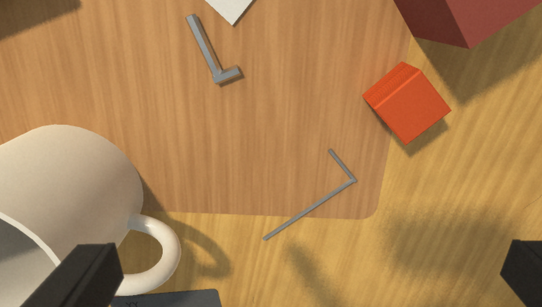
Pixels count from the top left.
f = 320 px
Measured from the camera, the block seen at (406, 101) is 15.6 cm away.
The hex key seen at (321, 199) lies at roughly 21.1 cm from the camera.
The distance between the lens and the mug seen at (54, 209) is 14.5 cm.
Comparing point (428, 216) with point (349, 59), the object at greater depth is point (428, 216).
From the camera's viewpoint, the closer of point (385, 22) and point (222, 237) is point (385, 22).
In this image, the depth of point (205, 212) is roughly 22.0 cm.
Looking through the camera, point (419, 172) is about 20.3 cm away.
The segment joining the hex key seen at (321, 199) and the mug seen at (54, 209) has a length of 14.4 cm.
